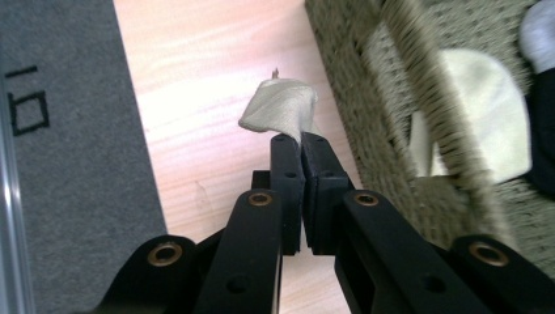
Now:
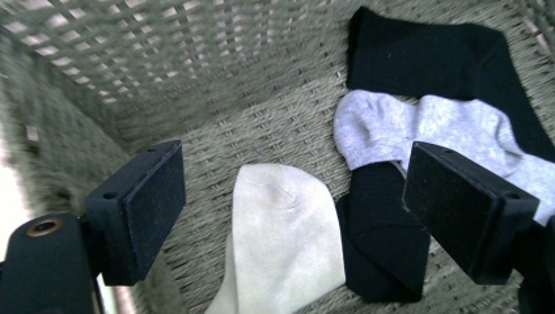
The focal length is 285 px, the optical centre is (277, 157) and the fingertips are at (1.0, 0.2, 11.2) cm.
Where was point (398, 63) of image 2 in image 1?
out of view
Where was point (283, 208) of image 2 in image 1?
[487, 84]
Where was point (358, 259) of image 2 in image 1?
[537, 156]
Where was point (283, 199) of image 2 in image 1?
[487, 78]
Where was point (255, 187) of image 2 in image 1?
[460, 66]
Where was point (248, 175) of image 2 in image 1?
[452, 58]
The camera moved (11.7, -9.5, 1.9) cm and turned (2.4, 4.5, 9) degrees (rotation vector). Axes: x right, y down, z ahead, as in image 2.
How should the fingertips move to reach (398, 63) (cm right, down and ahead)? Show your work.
In image 1: out of view, so can't triangulate
Estimated depth ≈ 24.2 cm
Right of the camera = (x − centre x) × depth ÷ focal length = (398 − 277) × 24.2 ÷ 285 = 10.3 cm
Down from the camera = (y − centre y) × depth ÷ focal length = (63 − 157) × 24.2 ÷ 285 = -8.0 cm
Offset = (right, down, depth) − fingertips = (10.3, -8.0, 24.2) − (1.0, 0.2, 11.2) = (9.3, -8.2, 13.0) cm
Between the fingers? no
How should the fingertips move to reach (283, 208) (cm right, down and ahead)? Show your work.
In image 1: (487, 84)
Lens distortion: small
With the camera's turn undone = (487, 84) rotated by (-2.4, -4.5, -9) degrees = (440, 72)
Disparity in x = 440 − 283 = 157 px
Pixels from centre = 440 − 277 = 163 px
Depth = (focal length × move right − pixels from centre × move ahead) ÷ disparity = (285 × 11.7 − 163 × 1.9) ÷ 157 = (3334.5 − 309.7) ÷ 157 = 3024.8 ÷ 157 = 19.3 cm
Right of the camera = (x − centre x) × depth ÷ focal length = (283 − 277) × 19.3 ÷ 285 = 0.4 cm
Down from the camera = (y − centre y) × depth ÷ focal length = (208 − 157) × 19.3 ÷ 285 = 3.5 cm
Offset = (right, down, depth) − fingertips = (0.4, 3.5, 19.3) − (1.0, 0.2, 11.2) = (-0.6, 3.3, 8.1) cm
Between the fingers? no
